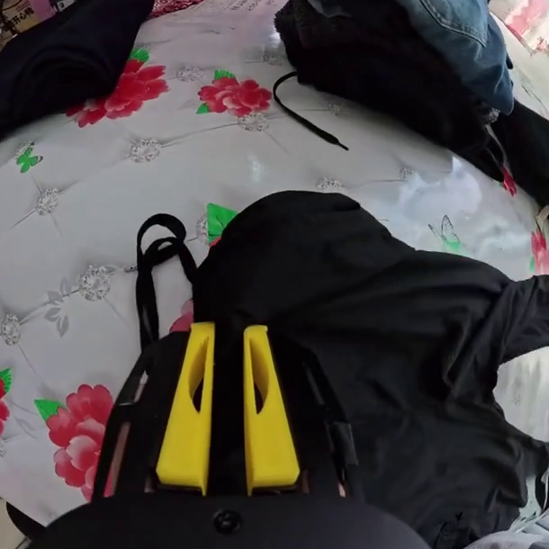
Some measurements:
the spot at pixel (381, 209) depth:
24.1 centimeters.
depth at the spot at pixel (368, 166):
25.1 centimeters.
the spot at pixel (141, 124) depth (from camera):
21.7 centimeters.
the spot at pixel (48, 484) depth value:
11.4 centimeters.
depth at the spot at pixel (237, 156):
22.3 centimeters.
the spot at pixel (239, 124) depth:
23.4 centimeters.
